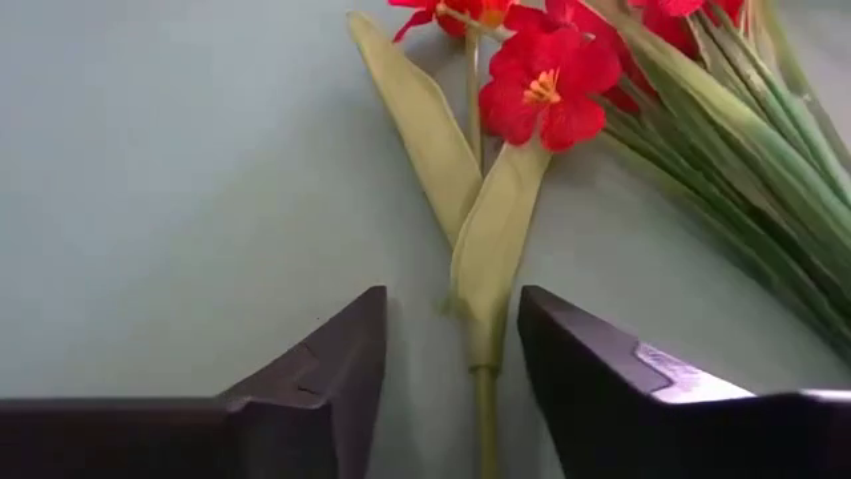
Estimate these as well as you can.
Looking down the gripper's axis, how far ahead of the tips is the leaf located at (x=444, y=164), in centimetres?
1.9 cm
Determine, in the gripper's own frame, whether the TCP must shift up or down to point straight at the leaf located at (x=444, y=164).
up
